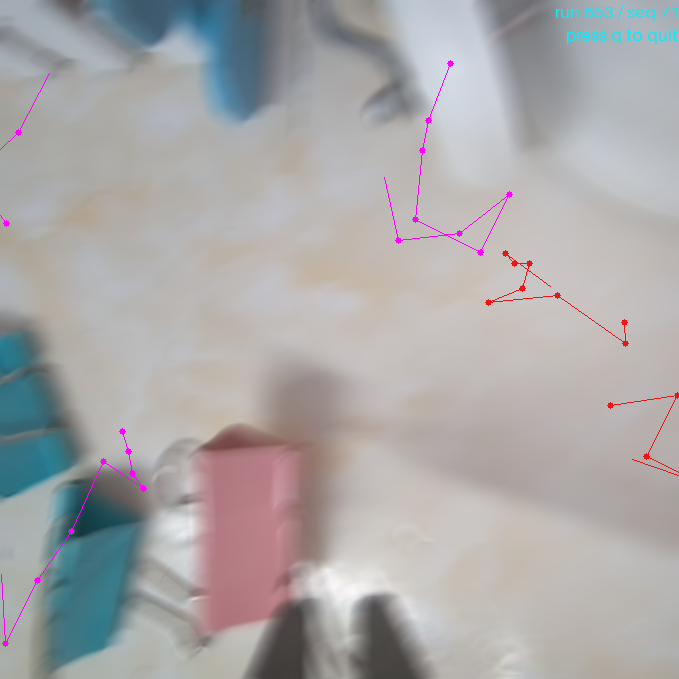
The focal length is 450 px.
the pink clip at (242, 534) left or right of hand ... Left
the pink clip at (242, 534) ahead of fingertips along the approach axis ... 29 millimeters
